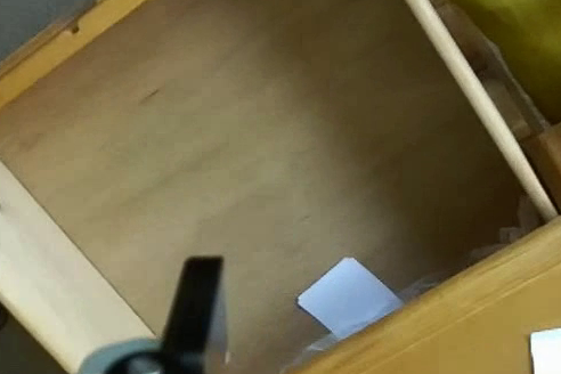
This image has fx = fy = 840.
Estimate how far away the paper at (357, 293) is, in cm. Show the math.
Actual span ≈ 5.9 cm
Edge pixels: (323, 323), (377, 277)
Apparent span = √((377 − 323)² + (323 − 277)²) = 71 px
Depth = focal length × actual span / apparent span = 840 × 5.9 / 71 = 69.8 cm
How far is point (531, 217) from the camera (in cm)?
58.9
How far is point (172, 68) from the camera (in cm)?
59.4
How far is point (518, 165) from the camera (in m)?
0.491
